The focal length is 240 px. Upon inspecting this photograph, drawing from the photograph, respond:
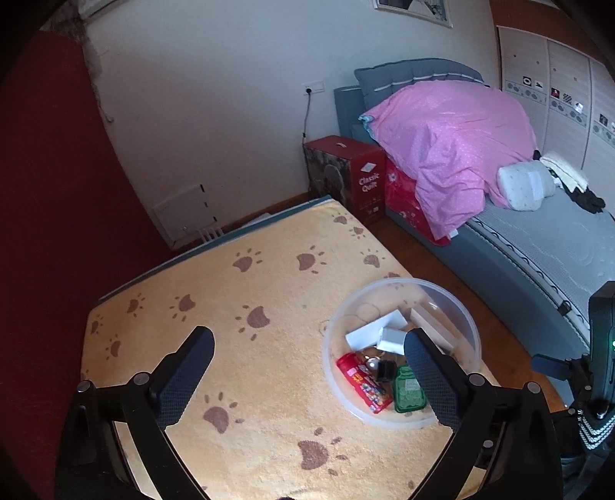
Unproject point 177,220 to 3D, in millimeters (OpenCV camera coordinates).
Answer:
(-971, -304, 1547)

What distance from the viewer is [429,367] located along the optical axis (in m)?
0.083

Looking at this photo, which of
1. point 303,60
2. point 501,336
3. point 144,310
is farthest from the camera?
point 303,60

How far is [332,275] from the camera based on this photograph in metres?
0.427

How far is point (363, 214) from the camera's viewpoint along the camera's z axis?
1.494 metres

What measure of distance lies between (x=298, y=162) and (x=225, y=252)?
1.390 meters

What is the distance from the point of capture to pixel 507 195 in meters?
0.860

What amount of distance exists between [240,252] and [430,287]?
15.19 inches

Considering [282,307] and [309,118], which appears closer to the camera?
[282,307]

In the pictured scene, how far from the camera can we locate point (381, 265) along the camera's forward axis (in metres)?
0.423

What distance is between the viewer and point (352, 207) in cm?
142.9

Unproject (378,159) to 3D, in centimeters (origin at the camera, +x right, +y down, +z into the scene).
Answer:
(42.3, -61.8, 129.8)

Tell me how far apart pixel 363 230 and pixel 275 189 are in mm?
1399

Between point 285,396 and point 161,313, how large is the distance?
316 millimetres

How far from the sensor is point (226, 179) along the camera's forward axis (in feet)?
5.065

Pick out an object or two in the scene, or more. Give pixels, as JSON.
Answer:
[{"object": "red wall", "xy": [46, 192]}]

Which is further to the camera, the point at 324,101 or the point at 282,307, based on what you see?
the point at 324,101

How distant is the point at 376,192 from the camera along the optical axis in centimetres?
143.3
